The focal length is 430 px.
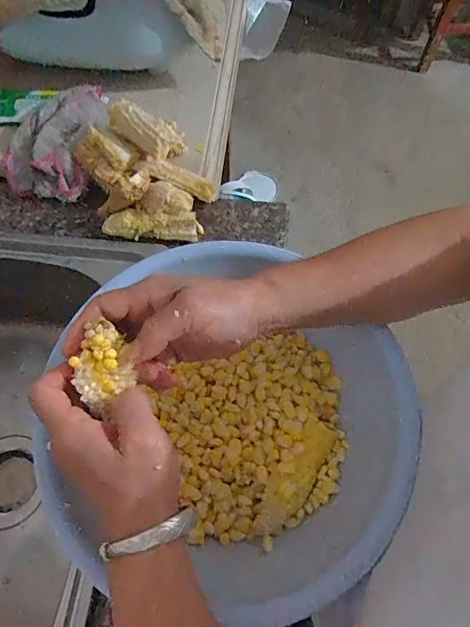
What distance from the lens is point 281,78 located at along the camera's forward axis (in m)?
1.44

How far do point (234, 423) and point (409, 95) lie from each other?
58.59 inches

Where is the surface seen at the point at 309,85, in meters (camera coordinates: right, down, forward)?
(0.253, -0.775, 1.454)

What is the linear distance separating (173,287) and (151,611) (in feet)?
0.65

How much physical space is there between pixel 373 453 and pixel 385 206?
1.10 metres

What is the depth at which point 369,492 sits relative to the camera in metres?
0.32

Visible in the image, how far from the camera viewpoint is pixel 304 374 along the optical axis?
39.5cm

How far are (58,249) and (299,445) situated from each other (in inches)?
13.65

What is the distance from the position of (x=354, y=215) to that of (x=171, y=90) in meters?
0.88

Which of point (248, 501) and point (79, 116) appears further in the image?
point (79, 116)

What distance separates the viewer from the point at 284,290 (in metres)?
0.31

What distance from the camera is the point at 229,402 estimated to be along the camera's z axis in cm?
37.9

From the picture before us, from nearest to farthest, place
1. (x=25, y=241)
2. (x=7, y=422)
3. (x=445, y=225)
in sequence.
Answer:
(x=445, y=225)
(x=25, y=241)
(x=7, y=422)

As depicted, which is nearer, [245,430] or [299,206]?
[245,430]

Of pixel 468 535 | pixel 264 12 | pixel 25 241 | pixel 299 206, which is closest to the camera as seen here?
pixel 468 535

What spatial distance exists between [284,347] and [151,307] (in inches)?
6.32

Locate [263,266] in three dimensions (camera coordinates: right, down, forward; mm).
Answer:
(26, -42, 392)

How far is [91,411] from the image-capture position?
27.4cm

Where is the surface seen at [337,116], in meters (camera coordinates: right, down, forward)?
(0.343, -0.662, 1.442)

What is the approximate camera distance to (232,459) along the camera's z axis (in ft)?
1.19

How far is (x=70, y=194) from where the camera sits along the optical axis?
511 millimetres

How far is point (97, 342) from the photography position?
27.0cm

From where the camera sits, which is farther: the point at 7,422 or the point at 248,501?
the point at 7,422
